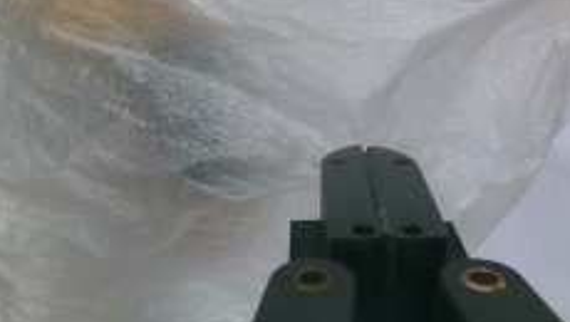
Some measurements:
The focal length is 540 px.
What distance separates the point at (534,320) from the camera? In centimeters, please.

6.0 cm

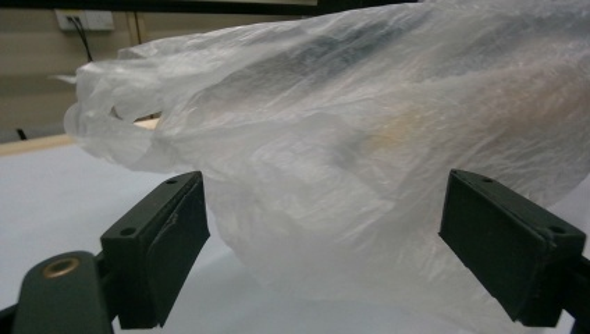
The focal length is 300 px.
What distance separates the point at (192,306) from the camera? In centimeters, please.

20.0 cm

